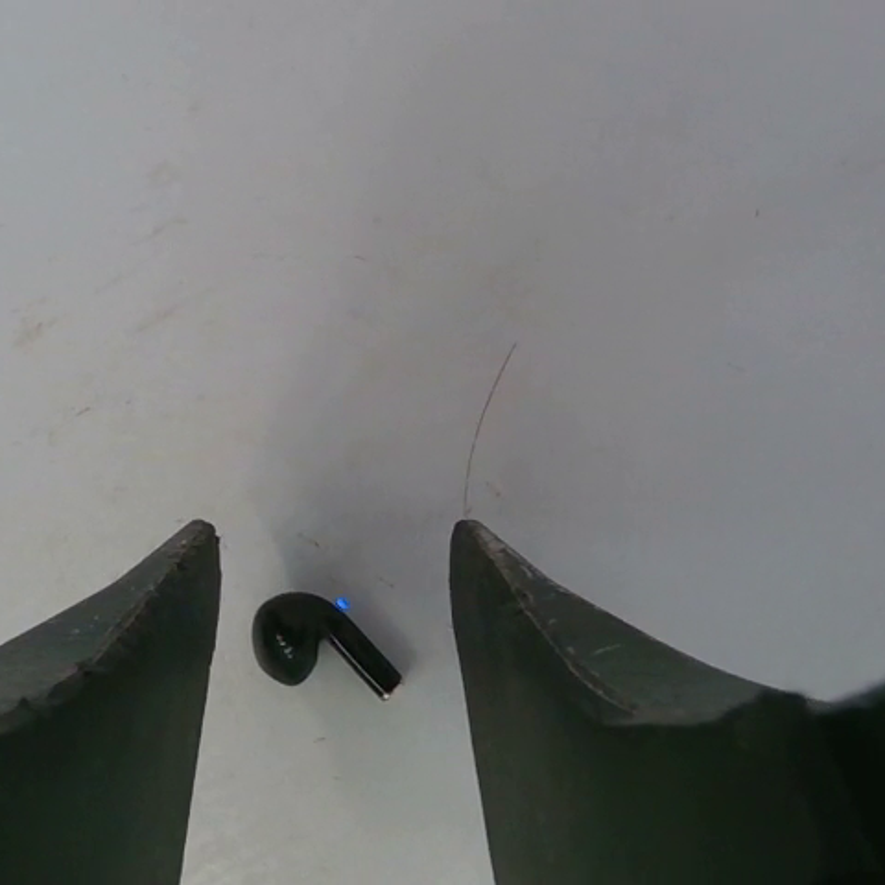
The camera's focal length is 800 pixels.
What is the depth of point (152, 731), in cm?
9.6
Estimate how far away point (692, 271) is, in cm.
15.6
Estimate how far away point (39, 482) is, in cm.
17.6
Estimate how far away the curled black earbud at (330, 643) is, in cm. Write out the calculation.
Physical size ≈ 2.6 cm
Edges: (253, 632), (381, 651)
Size in pixels = √((381 − 253)² + (651 − 632)²) = 129 px
Distance from the camera = focal length × physical size ÷ size in pixels = 800 × 2.6 ÷ 129 = 16.1 cm
